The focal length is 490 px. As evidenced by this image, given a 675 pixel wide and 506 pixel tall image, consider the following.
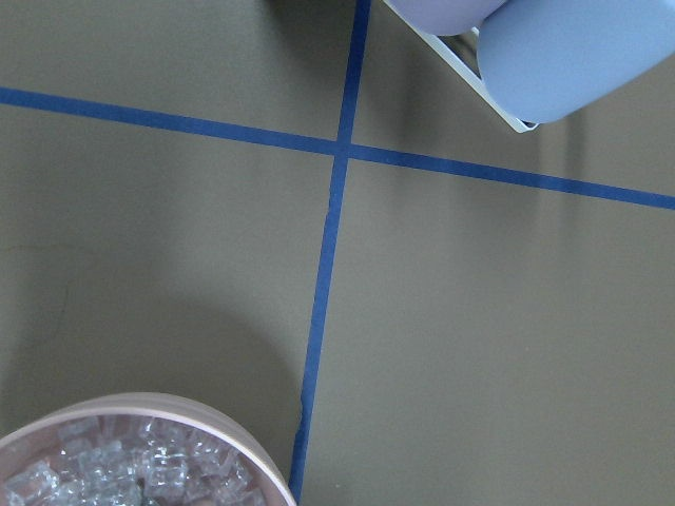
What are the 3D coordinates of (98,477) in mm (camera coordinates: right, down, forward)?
(-148, 139, 299)

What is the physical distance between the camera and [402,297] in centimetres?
35.7

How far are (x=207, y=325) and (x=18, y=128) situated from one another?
173 millimetres

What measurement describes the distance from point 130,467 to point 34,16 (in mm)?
287

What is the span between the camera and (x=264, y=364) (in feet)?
1.135

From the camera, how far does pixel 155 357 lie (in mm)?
334

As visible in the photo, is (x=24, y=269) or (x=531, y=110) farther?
(x=24, y=269)

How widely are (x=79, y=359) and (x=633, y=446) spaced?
43.2 centimetres

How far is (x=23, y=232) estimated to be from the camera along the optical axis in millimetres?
313

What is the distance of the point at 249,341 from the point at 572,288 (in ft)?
0.813

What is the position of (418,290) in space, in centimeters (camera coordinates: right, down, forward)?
(5.8, 2.9, 35.8)

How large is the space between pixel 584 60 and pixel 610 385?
0.274m

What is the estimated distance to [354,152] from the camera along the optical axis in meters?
0.341

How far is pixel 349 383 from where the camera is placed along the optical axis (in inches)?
14.06

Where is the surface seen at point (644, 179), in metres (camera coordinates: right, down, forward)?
(0.237, -0.056, 0.377)

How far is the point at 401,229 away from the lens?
35.1cm

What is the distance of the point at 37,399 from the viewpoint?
32.4 cm

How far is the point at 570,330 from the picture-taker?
0.380 meters

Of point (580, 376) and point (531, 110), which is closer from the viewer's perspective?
point (531, 110)

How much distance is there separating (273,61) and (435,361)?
0.795ft

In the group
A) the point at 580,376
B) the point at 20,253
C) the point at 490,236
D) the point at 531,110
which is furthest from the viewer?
the point at 580,376

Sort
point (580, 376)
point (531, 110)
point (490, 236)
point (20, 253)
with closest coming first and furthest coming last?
point (531, 110), point (20, 253), point (490, 236), point (580, 376)

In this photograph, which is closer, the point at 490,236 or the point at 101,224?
the point at 101,224
